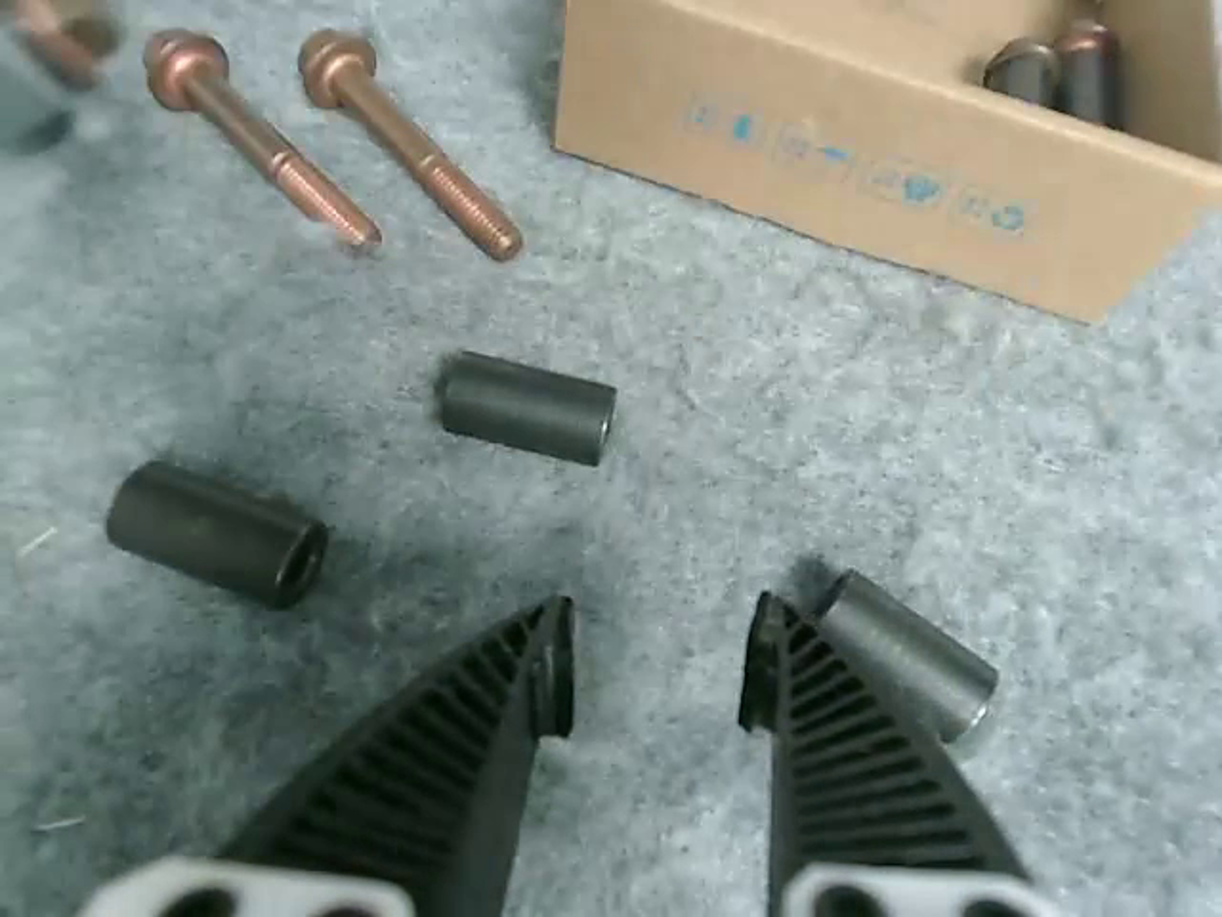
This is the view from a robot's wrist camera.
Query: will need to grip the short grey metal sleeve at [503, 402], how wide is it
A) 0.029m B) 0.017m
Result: B
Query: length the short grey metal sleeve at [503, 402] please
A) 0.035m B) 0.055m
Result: A
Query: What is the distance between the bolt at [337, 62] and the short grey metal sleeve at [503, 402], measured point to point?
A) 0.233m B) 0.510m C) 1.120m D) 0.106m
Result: D
